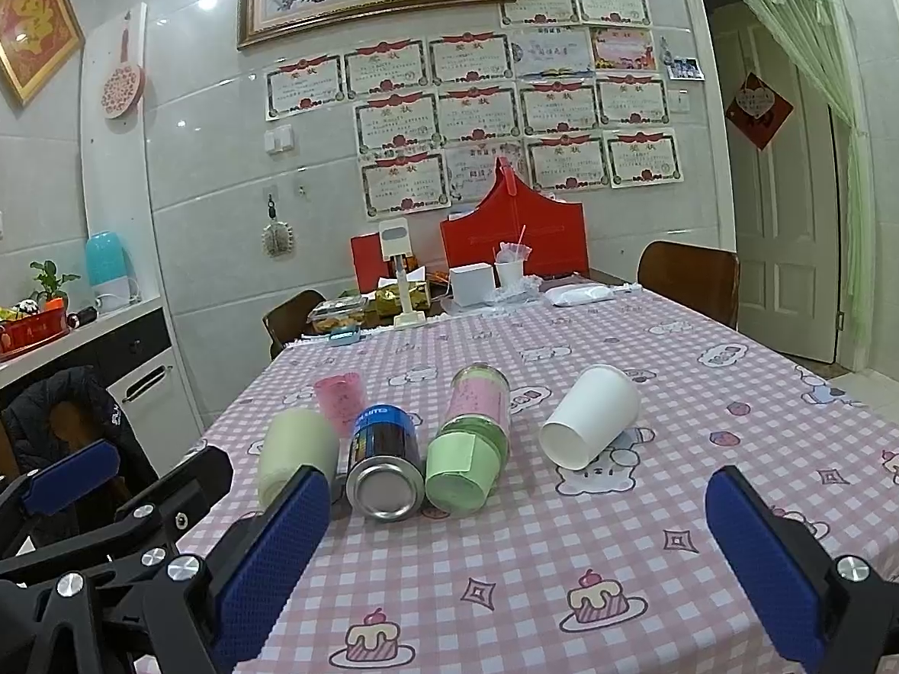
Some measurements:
Jaw opening for the white paper cup at pixel column 601, row 404?
A) 6 cm
B) 3 cm
C) 11 cm
D) 22 cm

A

What's nearer the camera in this picture, the pink cup at pixel column 342, row 396 or the dark blue can?
A) the dark blue can
B) the pink cup

A

Before I go further, how long is the white paper cup at pixel column 601, row 404?
A) 7 cm
B) 11 cm

B

How far from the camera would you say the white paper cup at pixel column 601, row 404 is?
A) 21 cm
B) 41 cm
C) 29 cm

B

